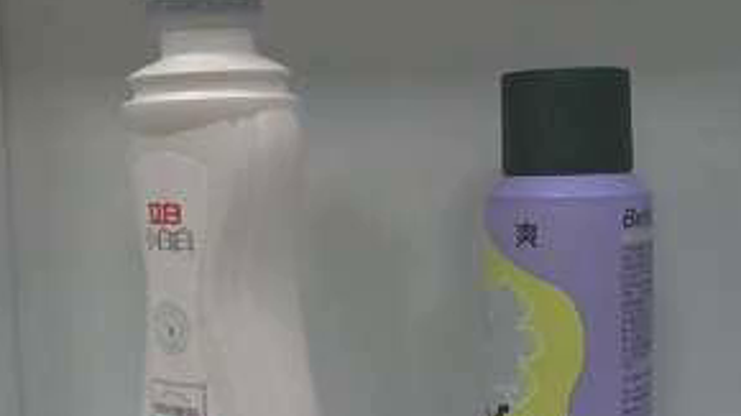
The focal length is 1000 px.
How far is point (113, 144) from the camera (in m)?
0.308
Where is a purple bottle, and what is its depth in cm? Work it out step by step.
Location: (571, 213)
Opposite edges: (488, 305), (649, 306)
Size in the image = √((649 − 488)² + (306 − 305)²) = 161 px
True size ≈ 4.1 cm
Distance = focal length × true size / size in the image = 1000 × 4.1 / 161 = 25.5 cm
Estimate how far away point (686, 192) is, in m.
0.296
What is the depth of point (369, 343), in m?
0.309
